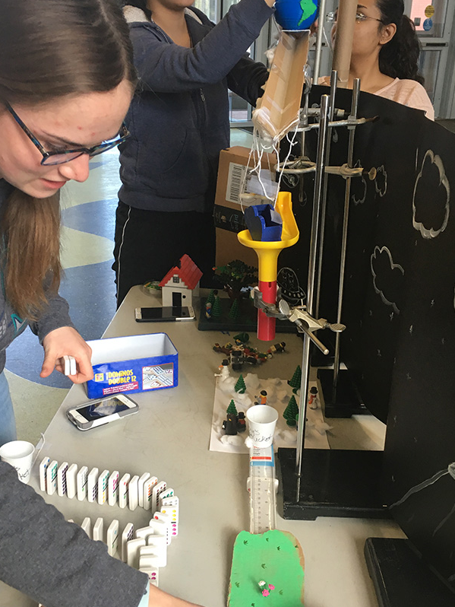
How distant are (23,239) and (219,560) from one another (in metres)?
0.57

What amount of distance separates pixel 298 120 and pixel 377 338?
0.40 m

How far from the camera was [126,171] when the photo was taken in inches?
67.4

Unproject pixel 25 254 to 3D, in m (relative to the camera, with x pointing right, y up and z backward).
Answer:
(-0.33, 0.08, -0.99)

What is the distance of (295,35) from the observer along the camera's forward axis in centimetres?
104

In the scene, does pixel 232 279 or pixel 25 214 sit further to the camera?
pixel 232 279

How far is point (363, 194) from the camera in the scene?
1105 mm

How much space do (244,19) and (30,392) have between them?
1717mm

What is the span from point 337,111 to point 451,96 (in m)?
7.07

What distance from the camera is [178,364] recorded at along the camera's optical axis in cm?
126

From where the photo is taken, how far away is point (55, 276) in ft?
3.88

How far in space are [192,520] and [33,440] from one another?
1.41 meters

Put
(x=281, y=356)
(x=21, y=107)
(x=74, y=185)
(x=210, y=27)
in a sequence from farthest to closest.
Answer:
1. (x=74, y=185)
2. (x=210, y=27)
3. (x=281, y=356)
4. (x=21, y=107)

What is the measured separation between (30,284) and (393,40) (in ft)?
5.01

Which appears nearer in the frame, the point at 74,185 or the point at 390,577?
the point at 390,577

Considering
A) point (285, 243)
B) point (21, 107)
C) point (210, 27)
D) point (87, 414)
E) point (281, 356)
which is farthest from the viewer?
point (210, 27)

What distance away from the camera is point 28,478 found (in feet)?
3.21

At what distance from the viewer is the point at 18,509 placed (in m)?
0.65

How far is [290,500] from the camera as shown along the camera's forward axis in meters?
0.93

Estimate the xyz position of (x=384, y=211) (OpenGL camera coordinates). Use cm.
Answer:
(26, 15, -101)

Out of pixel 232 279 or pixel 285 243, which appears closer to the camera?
pixel 285 243

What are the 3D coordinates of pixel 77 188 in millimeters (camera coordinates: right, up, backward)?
(-1293, 994, -5285)

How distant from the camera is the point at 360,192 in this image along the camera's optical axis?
1.12 m
